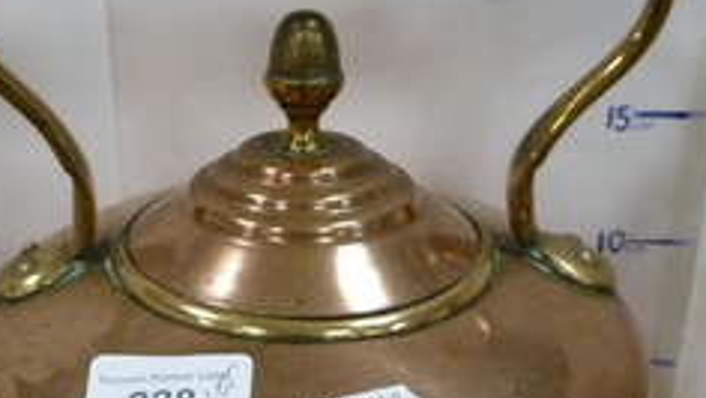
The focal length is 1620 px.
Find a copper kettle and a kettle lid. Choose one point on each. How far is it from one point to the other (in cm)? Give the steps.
Copper kettle: at (264, 369), depth ≈ 41.9 cm
Kettle lid: at (303, 225), depth ≈ 44.4 cm
Difference in the image plane ≈ 4.0 cm
Depth difference = 44.4 - 41.9 = 2.5 cm
Straight-line distance = √(difference in the image plane² + depth difference²) = √(4.0² + 2.5²) = 4.7 cm
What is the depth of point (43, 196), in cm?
58.9
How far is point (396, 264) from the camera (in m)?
0.442
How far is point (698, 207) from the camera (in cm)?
58.2
